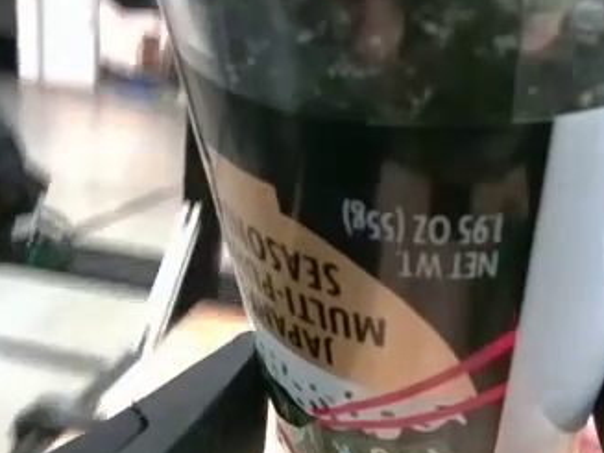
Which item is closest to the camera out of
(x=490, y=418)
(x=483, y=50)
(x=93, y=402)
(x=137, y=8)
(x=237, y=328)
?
(x=483, y=50)

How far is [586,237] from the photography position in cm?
5.7

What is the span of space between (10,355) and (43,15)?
3.83 meters

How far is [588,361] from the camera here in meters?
0.07

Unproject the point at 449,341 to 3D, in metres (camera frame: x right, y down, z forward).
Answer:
(0.016, 0.013, 0.064)

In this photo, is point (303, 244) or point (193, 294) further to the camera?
point (193, 294)

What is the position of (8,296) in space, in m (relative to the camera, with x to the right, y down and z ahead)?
(-1.146, 0.280, 2.470)

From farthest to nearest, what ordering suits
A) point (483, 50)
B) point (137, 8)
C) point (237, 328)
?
point (237, 328) → point (137, 8) → point (483, 50)

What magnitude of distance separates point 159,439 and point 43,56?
18.613ft

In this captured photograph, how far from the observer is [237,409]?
0.08 m

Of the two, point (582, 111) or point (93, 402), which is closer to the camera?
point (582, 111)

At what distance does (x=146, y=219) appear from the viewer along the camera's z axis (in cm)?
324.3

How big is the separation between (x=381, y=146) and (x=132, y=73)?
545.4 cm

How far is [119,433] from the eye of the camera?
0.225ft

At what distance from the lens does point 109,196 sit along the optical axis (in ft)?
11.64

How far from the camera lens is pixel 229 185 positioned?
6.6 cm

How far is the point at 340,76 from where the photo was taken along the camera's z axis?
5.1 cm

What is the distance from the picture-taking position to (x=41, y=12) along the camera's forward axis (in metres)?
5.05

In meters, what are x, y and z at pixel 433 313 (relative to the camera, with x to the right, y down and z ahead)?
(0.014, 0.009, 0.062)

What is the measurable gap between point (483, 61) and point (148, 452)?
2.02 inches
